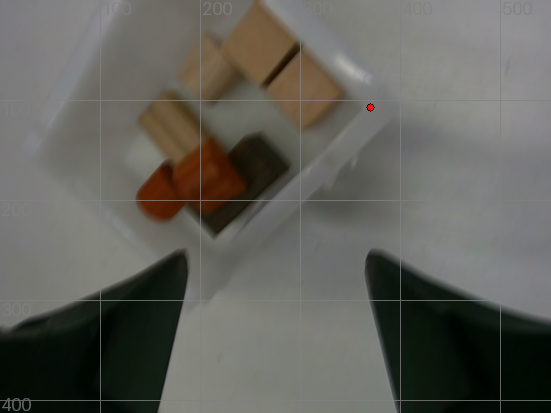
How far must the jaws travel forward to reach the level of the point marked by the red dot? About 3.2in
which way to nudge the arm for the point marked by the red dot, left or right Right
